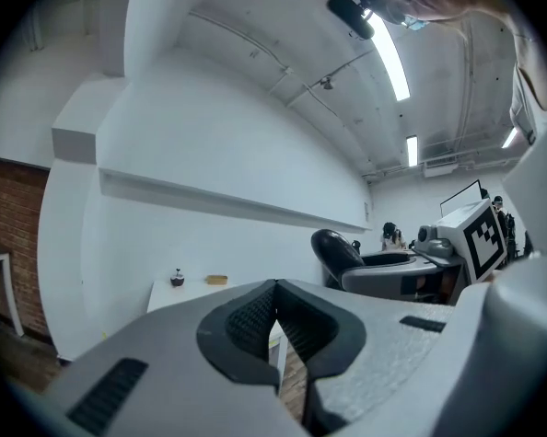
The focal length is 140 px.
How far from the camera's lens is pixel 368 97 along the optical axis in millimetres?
1609

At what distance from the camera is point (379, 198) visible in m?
3.952

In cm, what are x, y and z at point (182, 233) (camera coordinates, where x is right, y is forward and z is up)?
(-74.7, 103.0, -12.8)

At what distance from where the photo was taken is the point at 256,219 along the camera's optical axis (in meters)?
1.493

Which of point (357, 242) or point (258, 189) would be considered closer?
point (258, 189)

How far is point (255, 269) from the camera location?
1.431 metres

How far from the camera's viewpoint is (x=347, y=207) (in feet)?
8.984

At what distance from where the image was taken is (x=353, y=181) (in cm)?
315.1

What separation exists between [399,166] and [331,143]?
2451 millimetres

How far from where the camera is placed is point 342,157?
115.28 inches

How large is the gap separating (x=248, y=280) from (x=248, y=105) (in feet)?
6.565

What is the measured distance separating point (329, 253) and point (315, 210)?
1893 mm

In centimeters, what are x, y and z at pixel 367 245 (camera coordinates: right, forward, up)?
(287.7, 376.5, -84.1)

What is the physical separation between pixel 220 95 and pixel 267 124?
0.657 m

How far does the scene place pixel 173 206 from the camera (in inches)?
39.28

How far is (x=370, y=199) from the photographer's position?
13.522ft

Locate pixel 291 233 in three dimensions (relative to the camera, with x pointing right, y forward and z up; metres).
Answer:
(0.234, 1.802, -0.194)

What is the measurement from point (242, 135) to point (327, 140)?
2.070 metres

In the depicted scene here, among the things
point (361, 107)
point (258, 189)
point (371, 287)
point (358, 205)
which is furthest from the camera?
point (358, 205)

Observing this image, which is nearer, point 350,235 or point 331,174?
point 331,174

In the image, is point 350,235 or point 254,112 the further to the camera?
point 350,235

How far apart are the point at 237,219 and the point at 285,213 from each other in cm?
65.5

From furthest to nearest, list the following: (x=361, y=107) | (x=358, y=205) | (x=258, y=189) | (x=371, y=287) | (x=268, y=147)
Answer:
(x=358, y=205), (x=361, y=107), (x=268, y=147), (x=258, y=189), (x=371, y=287)
